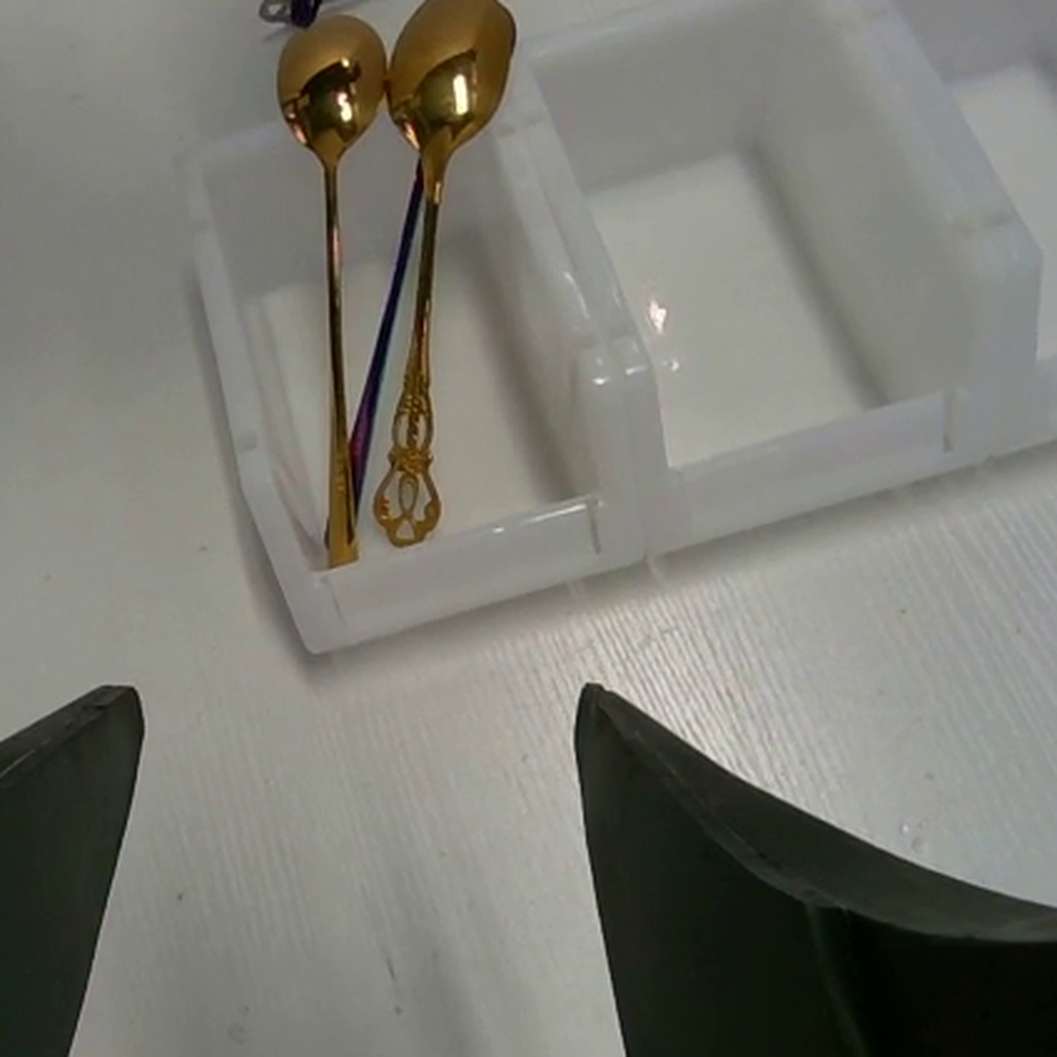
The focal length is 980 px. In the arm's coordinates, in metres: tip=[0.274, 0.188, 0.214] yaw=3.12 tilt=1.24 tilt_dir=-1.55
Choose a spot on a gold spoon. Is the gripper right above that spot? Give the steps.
Gold spoon: pixel (332, 61)
Going straight down, the gripper lands at: (448, 853)
Error right in the picture ≈ -0.030 m
Error up in the picture ≈ 0.259 m
Picture right, in the arm's axes = (cos(yaw), sin(yaw)) = (cos(3.12), sin(3.12)) = (-1.000, 0.022)
Picture up, in the arm's axes = (-sin(yaw), cos(yaw)) = (-0.022, -1.000)
Move = error right · picture right + error up · picture up = -0.030 · (-1.000, 0.022) + 0.259 · (-0.022, -1.000) = (0.024, -0.260) m
Target = tip + move = (0.274, 0.188) + (0.024, -0.260) = (0.298, -0.072) m
Distance to move = √(0.024² + (-0.260)²) = 0.261 m
Lined up (within 0.02 m)? 0.261 ≥ 0.02, so no
